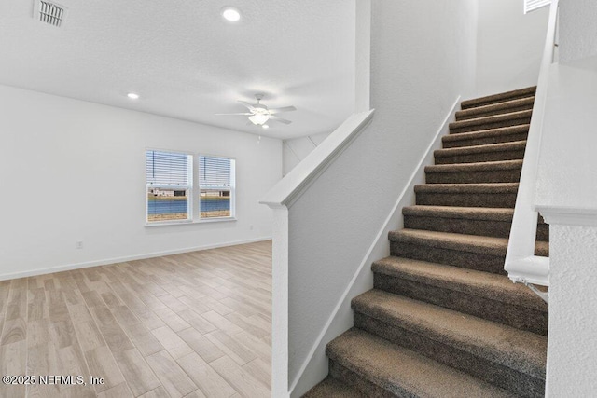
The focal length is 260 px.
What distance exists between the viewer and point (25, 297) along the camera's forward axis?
308cm

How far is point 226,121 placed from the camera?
5.60 metres

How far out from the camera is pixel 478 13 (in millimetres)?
4070

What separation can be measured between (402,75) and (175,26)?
212 centimetres

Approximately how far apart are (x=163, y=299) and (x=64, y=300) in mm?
1126

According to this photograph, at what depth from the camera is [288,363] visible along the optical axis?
1249mm

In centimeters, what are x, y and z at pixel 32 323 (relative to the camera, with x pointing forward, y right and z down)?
(245, -249, 117)

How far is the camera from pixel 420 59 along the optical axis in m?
2.28

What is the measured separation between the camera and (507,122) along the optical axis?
8.05ft

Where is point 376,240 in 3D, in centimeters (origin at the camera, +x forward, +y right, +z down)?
(177, 53, 28)

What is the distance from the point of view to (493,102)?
2988mm

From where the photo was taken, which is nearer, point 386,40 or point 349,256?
point 349,256

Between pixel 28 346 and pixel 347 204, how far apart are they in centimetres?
275

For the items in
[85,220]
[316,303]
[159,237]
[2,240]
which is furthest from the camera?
[159,237]

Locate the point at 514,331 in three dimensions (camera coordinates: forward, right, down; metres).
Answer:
(1.17, 0.97, 0.59)

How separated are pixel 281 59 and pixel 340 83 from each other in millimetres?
1019

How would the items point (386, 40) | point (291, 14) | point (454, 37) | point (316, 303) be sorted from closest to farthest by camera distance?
point (316, 303), point (386, 40), point (291, 14), point (454, 37)

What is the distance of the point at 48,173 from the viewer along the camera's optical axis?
4.03 m

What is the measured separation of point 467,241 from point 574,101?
0.92 metres

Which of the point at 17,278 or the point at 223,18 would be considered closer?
the point at 223,18

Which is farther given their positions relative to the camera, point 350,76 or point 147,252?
point 147,252

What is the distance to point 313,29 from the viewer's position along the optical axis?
252 cm

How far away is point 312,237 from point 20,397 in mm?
2022
